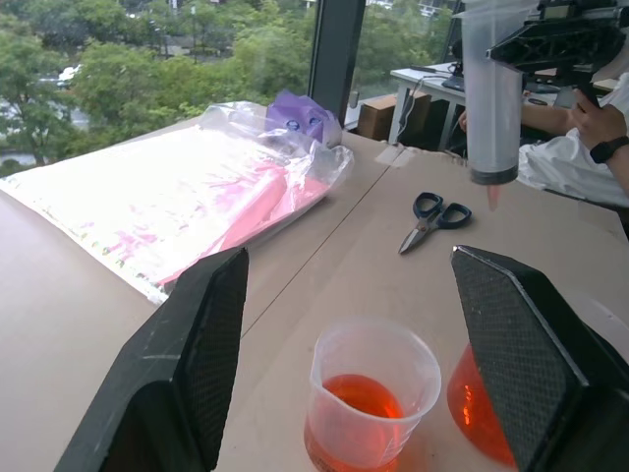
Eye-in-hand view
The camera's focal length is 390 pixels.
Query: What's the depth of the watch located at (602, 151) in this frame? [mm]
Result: I'd estimate 711 mm.
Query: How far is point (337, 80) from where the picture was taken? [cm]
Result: About 88.4 cm.
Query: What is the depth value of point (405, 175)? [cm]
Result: I'd say 67.0 cm.
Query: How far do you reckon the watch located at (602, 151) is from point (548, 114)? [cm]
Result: That's roughly 46.1 cm.
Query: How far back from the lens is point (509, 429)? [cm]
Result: Close to 7.4 cm.
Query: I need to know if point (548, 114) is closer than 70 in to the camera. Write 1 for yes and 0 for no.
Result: 1
